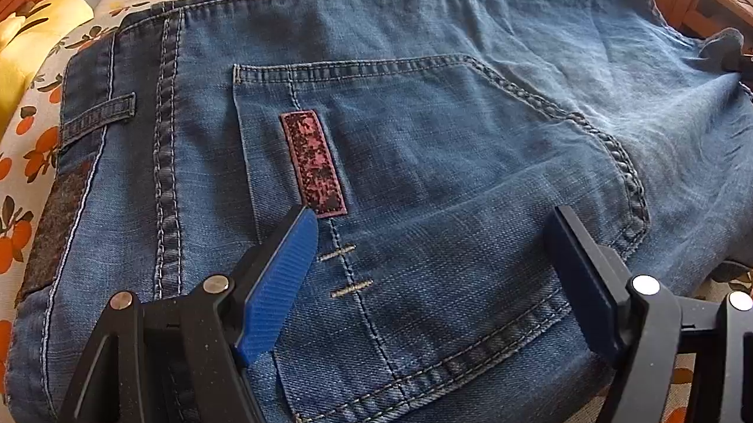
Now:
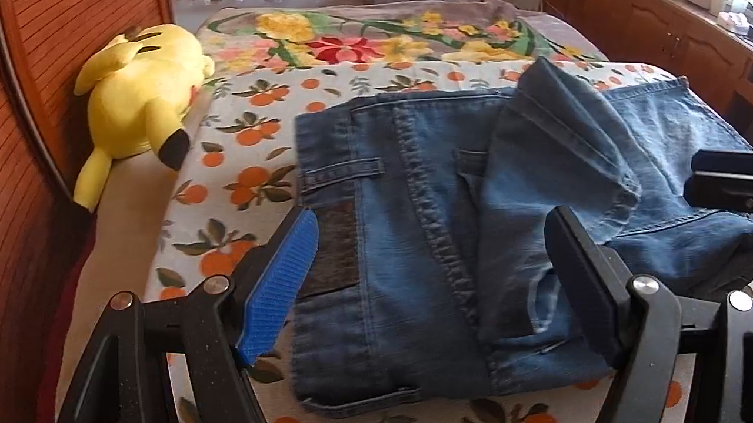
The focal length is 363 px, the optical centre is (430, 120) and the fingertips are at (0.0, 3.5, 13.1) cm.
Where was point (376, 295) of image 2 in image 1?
[59, 302]
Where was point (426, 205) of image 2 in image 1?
[166, 160]
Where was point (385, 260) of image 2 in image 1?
[94, 248]
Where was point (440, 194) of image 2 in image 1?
[193, 140]
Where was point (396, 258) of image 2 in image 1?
[112, 247]
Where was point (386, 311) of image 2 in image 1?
[61, 331]
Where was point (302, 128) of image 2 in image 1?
[71, 68]
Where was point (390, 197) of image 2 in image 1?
[135, 150]
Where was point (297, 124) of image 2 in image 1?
[69, 64]
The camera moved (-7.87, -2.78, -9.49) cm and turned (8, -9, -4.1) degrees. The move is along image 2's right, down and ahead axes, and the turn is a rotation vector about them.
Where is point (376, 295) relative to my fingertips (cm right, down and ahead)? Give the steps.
Match in image 1: (59, 302)
Lens distortion: too large to triangulate
Depth ≈ 16.2 cm
Right of the camera ≈ -2.6 cm
Down from the camera ≈ 8.6 cm
Offset = (right, down, depth) − fingertips = (-2.6, 8.6, 16.2) − (0.0, 3.5, 13.1) = (-2.6, 5.1, 3.1) cm
Is that point where the fingertips would close? no
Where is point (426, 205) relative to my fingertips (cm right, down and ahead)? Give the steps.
Match in image 1: (166, 160)
Lens distortion: too large to triangulate
Depth ≈ 21.0 cm
Right of the camera = (x − centre x) × depth ÷ focal length = (426 − 430) × 21.0 ÷ 363 = -0.2 cm
Down from the camera = (y − centre y) × depth ÷ focal length = (205 − 120) × 21.0 ÷ 363 = 4.9 cm
Offset = (right, down, depth) − fingertips = (-0.2, 4.9, 21.0) − (0.0, 3.5, 13.1) = (-0.2, 1.4, 7.9) cm
Is that point where the fingertips would close? no
